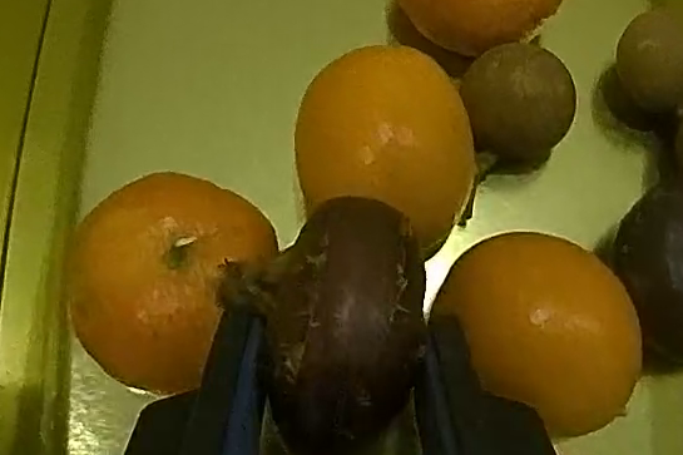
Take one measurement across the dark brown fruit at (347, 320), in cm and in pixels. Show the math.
True size ≈ 2.7 cm
Edges: (262, 361), (425, 284)
Apparent size = √((425 − 262)² + (361 − 284)²) = 180 px
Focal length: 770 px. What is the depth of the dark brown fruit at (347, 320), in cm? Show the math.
Distance = focal length × true size / apparent size = 770 × 2.7 / 180 = 11.6 cm
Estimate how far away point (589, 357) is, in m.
0.122
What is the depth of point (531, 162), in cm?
16.7
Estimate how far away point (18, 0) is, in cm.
16.4
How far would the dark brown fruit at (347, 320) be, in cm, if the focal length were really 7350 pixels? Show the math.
Distance = focal length × true size / apparent size = 7350 × 2.7 / 180 = 110.2 cm
